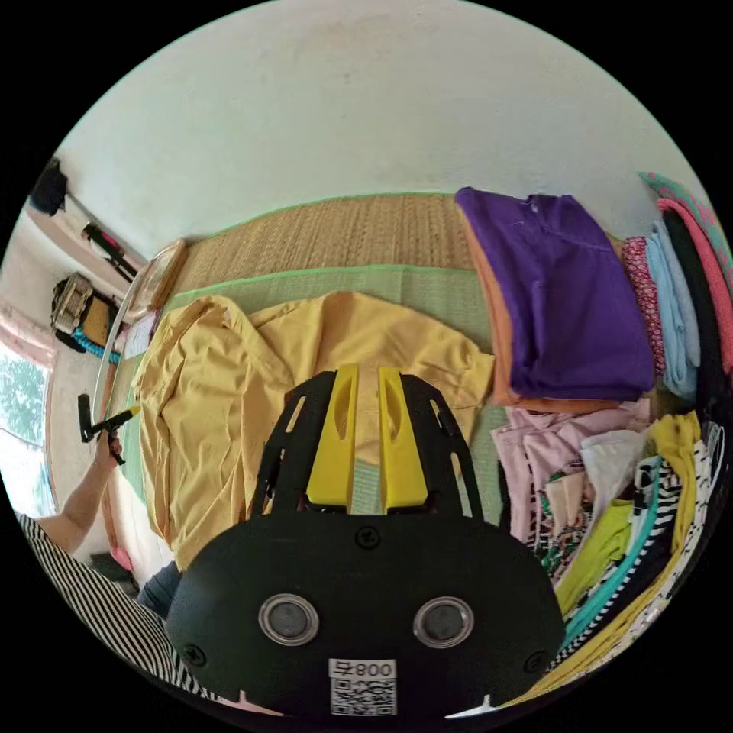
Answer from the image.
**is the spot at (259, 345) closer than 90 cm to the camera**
yes

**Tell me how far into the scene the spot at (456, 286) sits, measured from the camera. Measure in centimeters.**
~39.3 cm

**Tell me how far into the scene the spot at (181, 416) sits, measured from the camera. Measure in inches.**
~17.8 in

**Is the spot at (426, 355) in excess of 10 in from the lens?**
yes

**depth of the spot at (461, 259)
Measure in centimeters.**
~41.3 cm

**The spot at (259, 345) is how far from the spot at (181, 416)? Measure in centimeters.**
~34.1 cm

